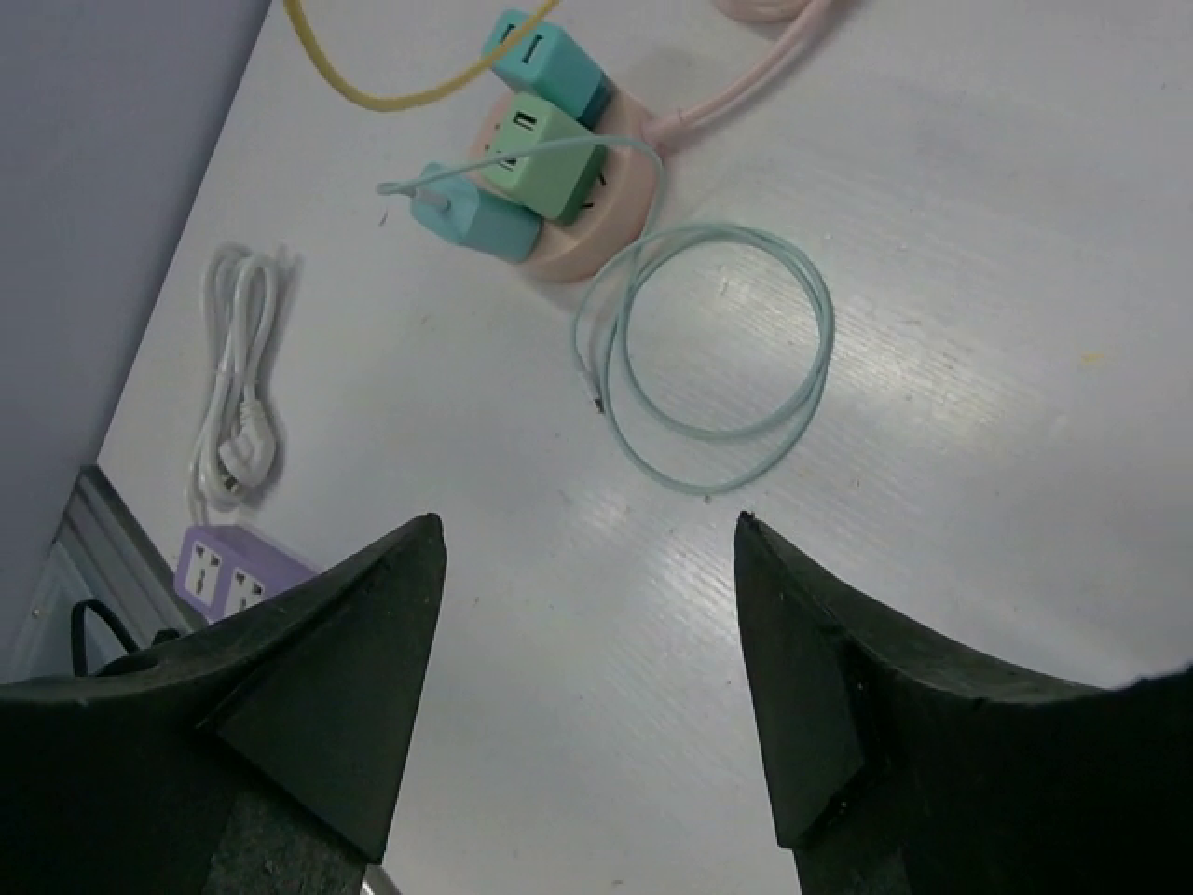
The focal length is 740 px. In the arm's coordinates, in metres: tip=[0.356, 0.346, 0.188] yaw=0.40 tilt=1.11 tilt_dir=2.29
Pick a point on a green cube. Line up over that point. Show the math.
Green cube: pixel (552, 181)
Going straight down, the gripper lands at: (833, 540)
Offset right in the picture ≈ -0.096 m
Offset up in the picture ≈ 0.153 m
Picture right, in the arm's axes = (cos(yaw), sin(yaw)) = (cos(0.40), sin(0.40)) = (0.921, 0.389)
Picture up, in the arm's axes = (-sin(yaw), cos(yaw)) = (-0.389, 0.921)
Move = offset right × picture right + offset up × picture up = -0.096 × (0.921, 0.389) + 0.153 × (-0.389, 0.921) = (-0.148, 0.104) m
Goal = tip + move = (0.356, 0.346) + (-0.148, 0.104) = (0.208, 0.450) m
Length of the move = √((-0.148)² + 0.104²) = 0.181 m
Lined up before moving (within 0.02 m)? 0.181 ≥ 0.02, so no
